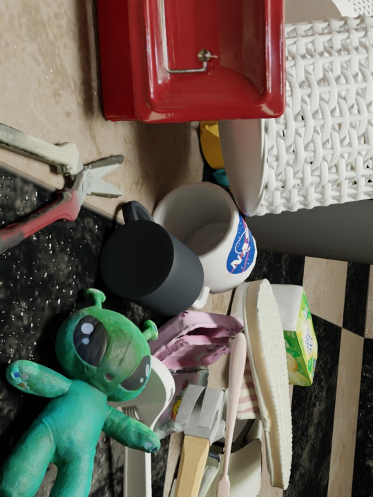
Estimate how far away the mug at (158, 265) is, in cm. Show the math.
Opposite edges: (111, 234), (190, 307)
Physical size ≈ 10.0 cm
Size in the image = √((190 − 111)² + (307 − 234)²) = 108 px
Focal length ≈ 630 px
Distance = focal length × physical size ÷ size in the image = 630 × 10.0 ÷ 108 = 58.3 cm
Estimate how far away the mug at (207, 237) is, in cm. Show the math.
Opposite edges: (184, 184), (230, 289)
Physical size ≈ 12.1 cm
Size in the image = √((230 − 184)² + (289 − 184)²) = 115 px
Distance = focal length × physical size ÷ size in the image = 630 × 12.1 ÷ 115 = 66.3 cm
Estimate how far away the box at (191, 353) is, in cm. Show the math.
Opposite edges: (235, 317), (159, 437)
Physical size ≈ 15.8 cm
Size in the image = √((235 − 159)² + (437 − 317)²) = 142 px
Distance = focal length × physical size ÷ size in the image = 630 × 15.8 ÷ 142 = 70.1 cm
